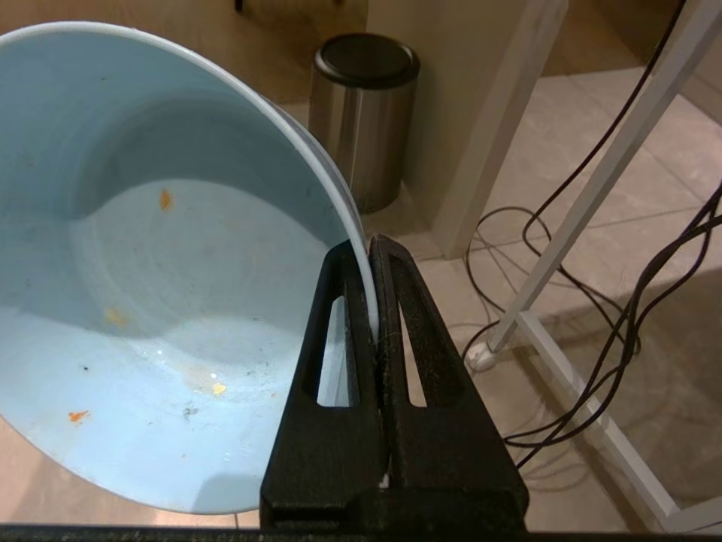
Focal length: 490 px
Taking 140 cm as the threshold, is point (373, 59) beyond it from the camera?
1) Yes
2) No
2
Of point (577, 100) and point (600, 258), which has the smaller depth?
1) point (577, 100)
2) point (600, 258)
2
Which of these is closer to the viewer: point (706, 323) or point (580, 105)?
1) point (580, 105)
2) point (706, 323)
2
